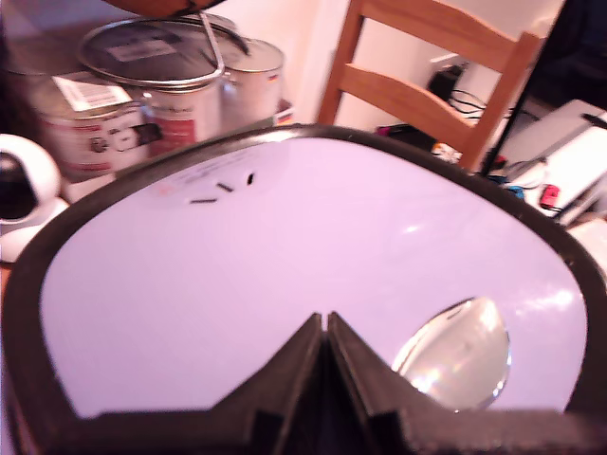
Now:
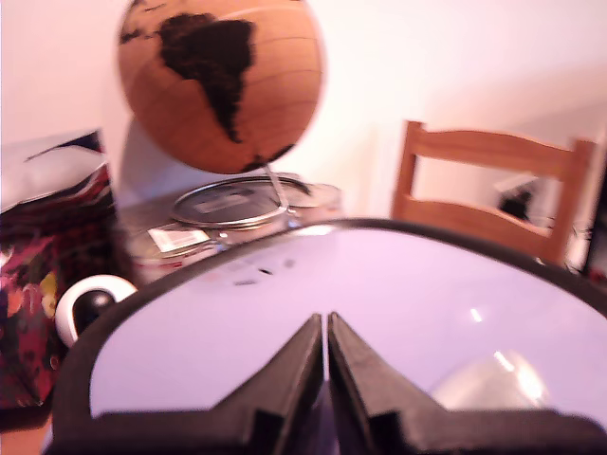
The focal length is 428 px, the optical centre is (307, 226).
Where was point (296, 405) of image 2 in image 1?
on the gripper
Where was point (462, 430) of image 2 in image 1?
on the gripper
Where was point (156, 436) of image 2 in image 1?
on the gripper
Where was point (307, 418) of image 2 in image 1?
on the gripper
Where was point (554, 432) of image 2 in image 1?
on the gripper
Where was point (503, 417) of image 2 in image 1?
on the gripper
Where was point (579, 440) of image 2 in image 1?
on the gripper
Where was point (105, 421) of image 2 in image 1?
on the gripper
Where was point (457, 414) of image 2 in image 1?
on the gripper
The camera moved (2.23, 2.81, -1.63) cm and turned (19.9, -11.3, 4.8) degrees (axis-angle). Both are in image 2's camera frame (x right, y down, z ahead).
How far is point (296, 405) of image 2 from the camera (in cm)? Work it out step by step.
Same point in image 1: it moves with the camera, so can't triangulate
Depth by eye ≈ 8.4 cm
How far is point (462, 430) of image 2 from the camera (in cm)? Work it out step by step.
Same point in image 1: it moves with the camera, so can't triangulate
Depth by eye ≈ 5.4 cm
